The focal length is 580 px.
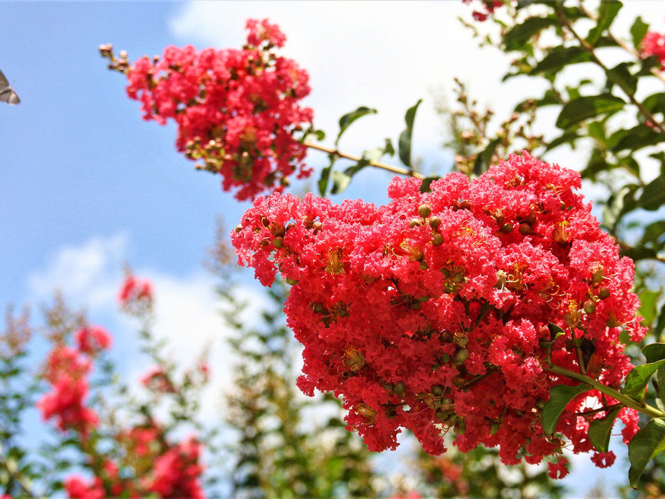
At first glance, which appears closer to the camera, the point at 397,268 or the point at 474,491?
the point at 397,268

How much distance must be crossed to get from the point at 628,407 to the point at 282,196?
1.05 metres

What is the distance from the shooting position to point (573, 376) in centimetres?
137

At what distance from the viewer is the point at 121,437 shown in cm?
439

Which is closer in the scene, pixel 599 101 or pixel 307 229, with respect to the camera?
pixel 307 229

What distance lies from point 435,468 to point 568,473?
151 inches

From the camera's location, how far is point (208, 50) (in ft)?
9.45

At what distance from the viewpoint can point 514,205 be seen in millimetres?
1502

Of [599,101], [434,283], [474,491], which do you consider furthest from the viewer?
[474,491]

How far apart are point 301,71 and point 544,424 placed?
2.12 metres

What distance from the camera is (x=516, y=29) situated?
8.84ft

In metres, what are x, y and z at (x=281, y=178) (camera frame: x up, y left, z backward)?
(0.35, 0.25, -2.85)

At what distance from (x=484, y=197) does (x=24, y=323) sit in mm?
4735

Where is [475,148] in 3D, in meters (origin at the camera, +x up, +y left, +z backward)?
(0.60, -0.85, -3.45)

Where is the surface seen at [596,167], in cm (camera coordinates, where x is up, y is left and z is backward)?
(41, -133, -292)

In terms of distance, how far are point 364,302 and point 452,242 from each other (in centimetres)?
26

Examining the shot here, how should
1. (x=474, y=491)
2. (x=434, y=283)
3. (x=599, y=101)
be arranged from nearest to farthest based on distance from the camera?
(x=434, y=283)
(x=599, y=101)
(x=474, y=491)

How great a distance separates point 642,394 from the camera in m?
1.41

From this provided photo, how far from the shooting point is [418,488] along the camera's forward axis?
523 centimetres

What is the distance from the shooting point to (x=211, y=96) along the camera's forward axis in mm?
2876

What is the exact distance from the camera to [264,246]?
1.49 m

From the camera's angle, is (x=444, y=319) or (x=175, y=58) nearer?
(x=444, y=319)

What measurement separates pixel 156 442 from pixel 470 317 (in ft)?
15.4
